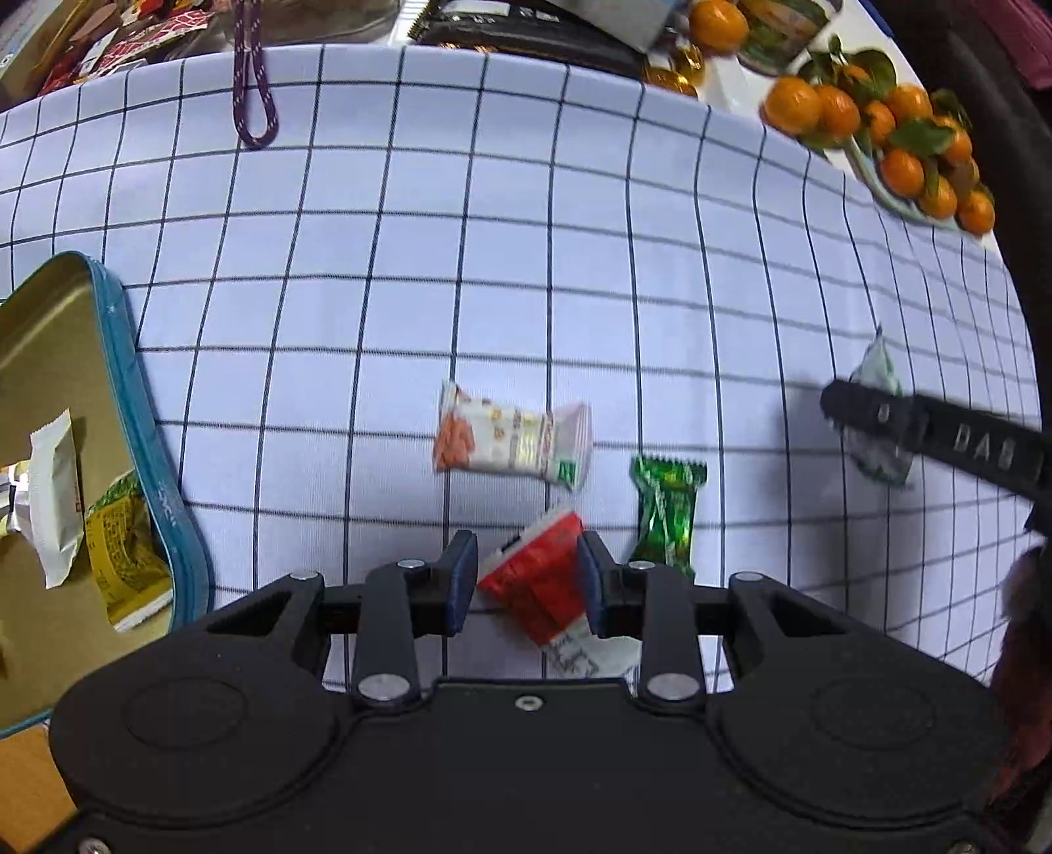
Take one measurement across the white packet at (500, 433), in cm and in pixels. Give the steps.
Real size: about 6.2 cm
Endpoints: (439, 425), (591, 447)
Size in the image = sqrt((591 - 439)^2 + (447 - 425)^2) = 154 px
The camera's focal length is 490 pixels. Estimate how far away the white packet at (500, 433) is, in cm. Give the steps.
Distance = focal length * real size / size in the image = 490 * 6.2 / 154 = 19.7 cm
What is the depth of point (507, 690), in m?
0.06
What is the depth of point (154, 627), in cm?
15.8
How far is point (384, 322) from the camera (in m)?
0.20
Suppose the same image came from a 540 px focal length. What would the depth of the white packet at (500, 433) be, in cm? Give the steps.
Distance = focal length * real size / size in the image = 540 * 6.2 / 154 = 21.7 cm
